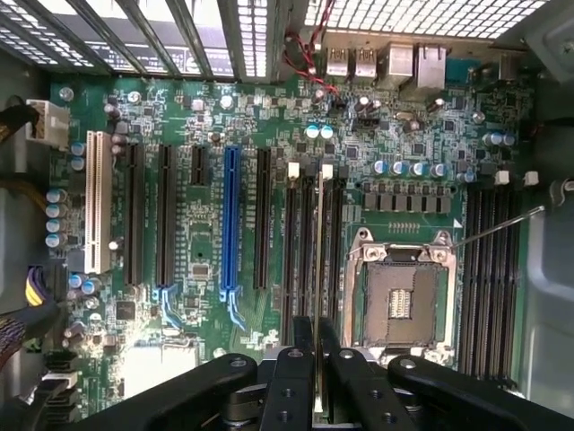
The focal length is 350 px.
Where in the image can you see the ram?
[318, 260]

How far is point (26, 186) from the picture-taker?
0.676ft

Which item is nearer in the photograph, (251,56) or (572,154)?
(251,56)

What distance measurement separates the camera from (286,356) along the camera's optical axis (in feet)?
0.35

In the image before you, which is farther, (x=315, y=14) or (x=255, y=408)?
(x=315, y=14)

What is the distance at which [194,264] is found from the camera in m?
0.23

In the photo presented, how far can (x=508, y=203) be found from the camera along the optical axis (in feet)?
0.79

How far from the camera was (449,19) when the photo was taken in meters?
0.18

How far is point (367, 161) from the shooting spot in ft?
0.77

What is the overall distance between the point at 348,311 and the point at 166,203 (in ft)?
0.46

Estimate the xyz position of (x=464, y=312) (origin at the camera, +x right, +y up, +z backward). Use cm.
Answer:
(12.4, -6.4, -24.4)

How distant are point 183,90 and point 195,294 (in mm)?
133

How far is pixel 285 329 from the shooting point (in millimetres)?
235

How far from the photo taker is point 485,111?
24.1cm

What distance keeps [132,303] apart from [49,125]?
118 mm

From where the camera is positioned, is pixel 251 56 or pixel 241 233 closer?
pixel 251 56

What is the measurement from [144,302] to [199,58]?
0.505ft

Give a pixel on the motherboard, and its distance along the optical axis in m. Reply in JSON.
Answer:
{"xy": [198, 270], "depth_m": 0.231}

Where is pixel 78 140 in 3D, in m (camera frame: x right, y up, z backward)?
(-0.132, 0.050, -0.222)

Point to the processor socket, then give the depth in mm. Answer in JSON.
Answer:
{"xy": [401, 291], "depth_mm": 240}
